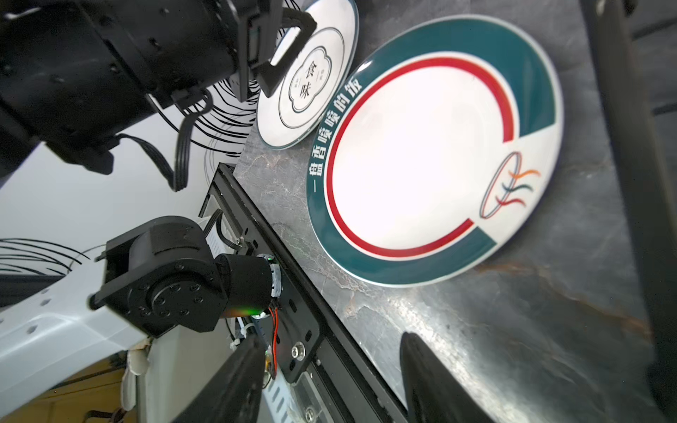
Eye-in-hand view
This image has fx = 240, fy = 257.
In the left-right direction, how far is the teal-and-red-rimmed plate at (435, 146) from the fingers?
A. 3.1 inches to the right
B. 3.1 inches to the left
A
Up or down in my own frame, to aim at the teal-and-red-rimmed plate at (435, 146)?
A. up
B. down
A
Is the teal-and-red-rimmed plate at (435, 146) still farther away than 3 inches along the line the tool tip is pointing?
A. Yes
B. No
A
